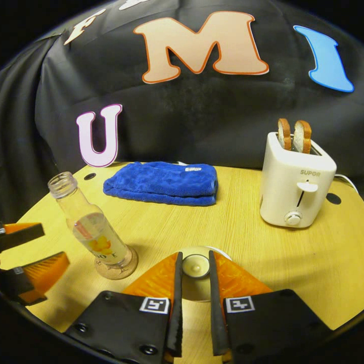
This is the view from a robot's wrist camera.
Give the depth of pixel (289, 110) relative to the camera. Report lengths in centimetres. 35.4 centimetres
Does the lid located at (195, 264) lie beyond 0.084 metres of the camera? Yes
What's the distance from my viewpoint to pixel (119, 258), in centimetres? 22.9 centimetres
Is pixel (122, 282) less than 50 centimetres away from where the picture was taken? Yes
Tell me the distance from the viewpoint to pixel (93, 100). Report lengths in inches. 19.5 inches
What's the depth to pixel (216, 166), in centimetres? 57.2 centimetres
